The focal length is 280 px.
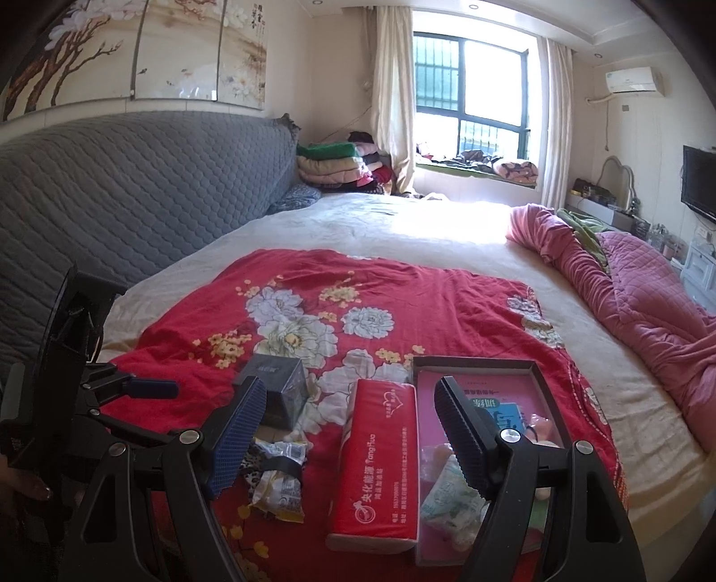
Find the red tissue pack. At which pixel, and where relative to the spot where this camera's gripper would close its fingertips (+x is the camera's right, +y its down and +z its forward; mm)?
(380, 466), offset (23, 103, 83)

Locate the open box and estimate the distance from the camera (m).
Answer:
(474, 363), 0.410 m

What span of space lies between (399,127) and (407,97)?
0.34 meters

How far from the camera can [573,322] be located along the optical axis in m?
0.55

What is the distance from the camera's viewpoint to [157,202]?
0.71m

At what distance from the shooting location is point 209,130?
2.994 feet

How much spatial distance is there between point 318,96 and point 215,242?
95.15 inches

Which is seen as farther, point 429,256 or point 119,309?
point 429,256

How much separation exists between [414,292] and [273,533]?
572 millimetres

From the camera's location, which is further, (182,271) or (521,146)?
(521,146)

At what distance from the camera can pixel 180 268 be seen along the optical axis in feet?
2.48

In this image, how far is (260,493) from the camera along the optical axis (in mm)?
217

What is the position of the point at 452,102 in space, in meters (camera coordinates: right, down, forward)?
(1.288, -2.636, 2.675)

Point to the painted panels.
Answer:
(129, 48)

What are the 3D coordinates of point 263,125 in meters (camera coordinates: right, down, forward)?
(-0.564, -1.151, 1.414)

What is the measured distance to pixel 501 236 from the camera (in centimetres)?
112.6

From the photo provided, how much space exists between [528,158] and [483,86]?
3.731 feet

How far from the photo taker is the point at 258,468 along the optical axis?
0.25 meters

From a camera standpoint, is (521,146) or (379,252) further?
(521,146)

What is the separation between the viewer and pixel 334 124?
242.8 cm
